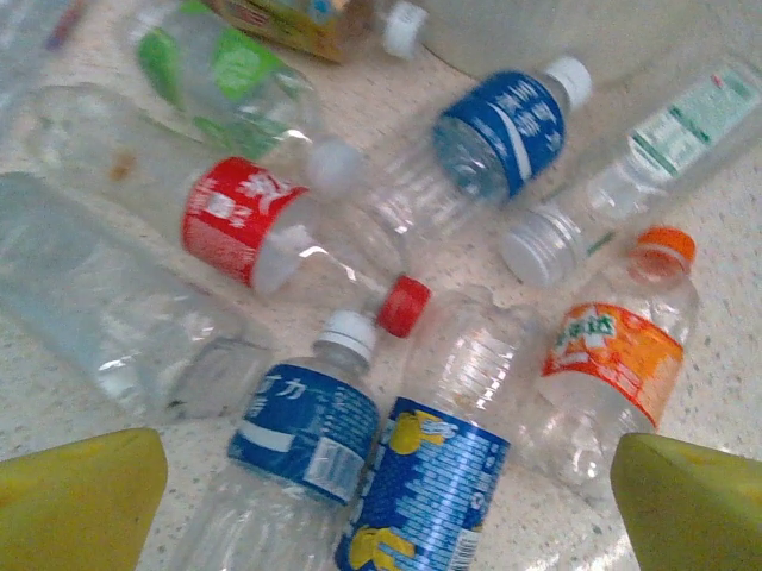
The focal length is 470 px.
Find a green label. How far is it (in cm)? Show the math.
Pixel: (679, 136)
Edge pixels: (676, 99), (714, 145)
Apparent span = √((714 − 676)² + (145 − 99)²) = 60 px
True span ≈ 3.1 cm
Depth = focal length × true span / apparent span = 470 × 3.1 / 60 = 24.3 cm
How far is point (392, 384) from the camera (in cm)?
25.9
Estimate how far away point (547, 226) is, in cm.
24.4
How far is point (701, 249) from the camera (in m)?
0.277
